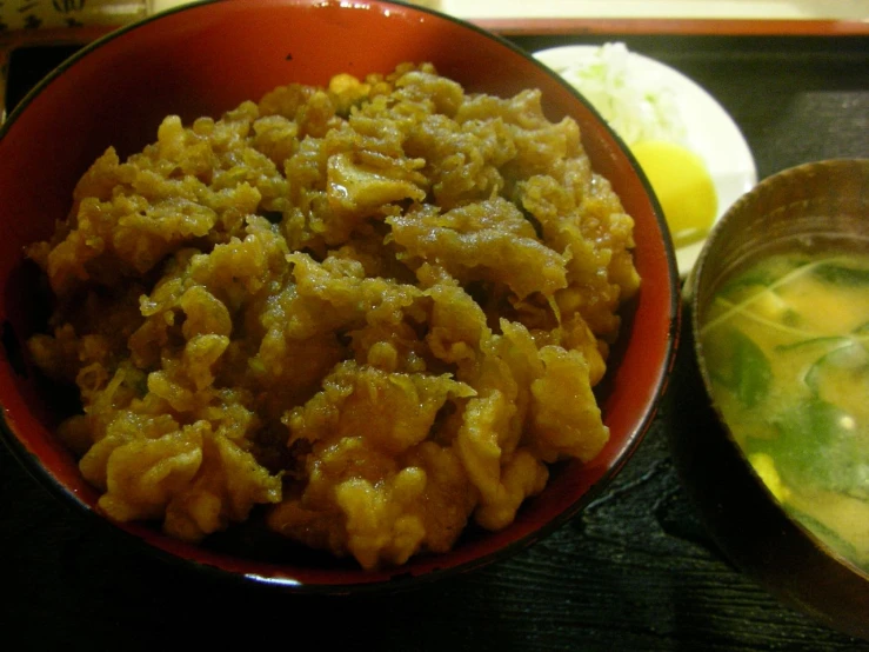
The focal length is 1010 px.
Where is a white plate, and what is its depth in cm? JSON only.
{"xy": [696, 125], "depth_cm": 29.4}
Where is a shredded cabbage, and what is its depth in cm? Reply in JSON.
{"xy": [624, 95], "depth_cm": 28.9}
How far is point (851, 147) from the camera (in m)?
0.29
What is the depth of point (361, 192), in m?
0.19
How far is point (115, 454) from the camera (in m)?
0.17
